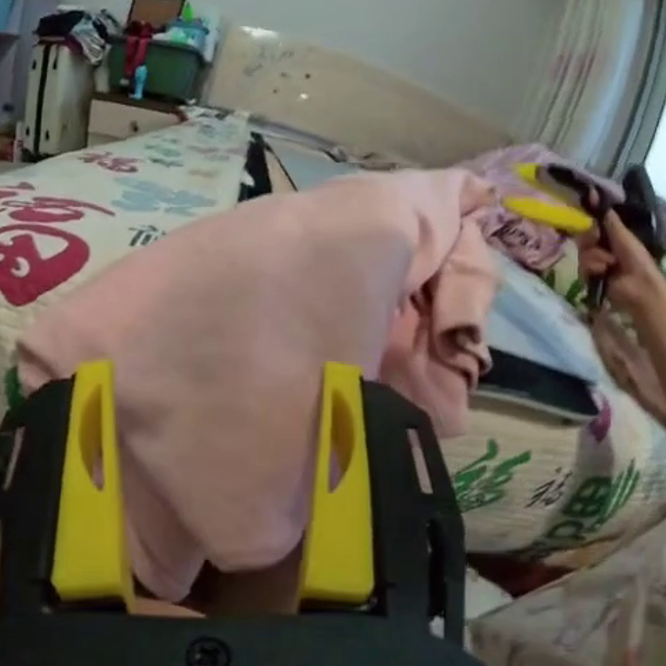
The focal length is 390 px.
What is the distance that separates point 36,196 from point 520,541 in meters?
1.019

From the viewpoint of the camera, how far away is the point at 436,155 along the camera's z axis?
11.252 ft

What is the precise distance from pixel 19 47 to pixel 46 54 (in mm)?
885

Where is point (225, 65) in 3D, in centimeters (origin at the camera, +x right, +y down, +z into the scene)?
(-73.4, -221.8, 269.6)

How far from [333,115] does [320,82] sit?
0.302 metres

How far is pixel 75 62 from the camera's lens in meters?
2.031

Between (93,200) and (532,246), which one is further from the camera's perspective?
(532,246)

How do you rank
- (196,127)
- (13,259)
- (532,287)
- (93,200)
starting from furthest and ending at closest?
(196,127)
(532,287)
(93,200)
(13,259)

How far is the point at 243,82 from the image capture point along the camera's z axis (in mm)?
2790

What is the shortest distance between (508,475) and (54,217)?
0.734 meters

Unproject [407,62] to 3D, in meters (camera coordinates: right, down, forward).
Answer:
(0.799, -2.337, 3.016)

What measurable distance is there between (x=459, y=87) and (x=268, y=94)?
5.761 ft

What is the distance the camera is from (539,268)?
5.464 feet

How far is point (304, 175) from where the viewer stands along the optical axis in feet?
4.384

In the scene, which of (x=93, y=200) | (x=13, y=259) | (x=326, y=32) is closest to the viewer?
(x=13, y=259)

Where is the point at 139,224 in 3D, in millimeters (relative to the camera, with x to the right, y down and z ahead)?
(-264, -160, 489)

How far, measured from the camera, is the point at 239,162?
1082 mm

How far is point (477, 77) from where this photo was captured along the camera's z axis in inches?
124.00

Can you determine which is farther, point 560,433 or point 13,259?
point 560,433

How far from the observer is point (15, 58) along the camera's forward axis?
7.173 ft

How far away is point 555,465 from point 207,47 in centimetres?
339.8

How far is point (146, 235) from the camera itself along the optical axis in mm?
464
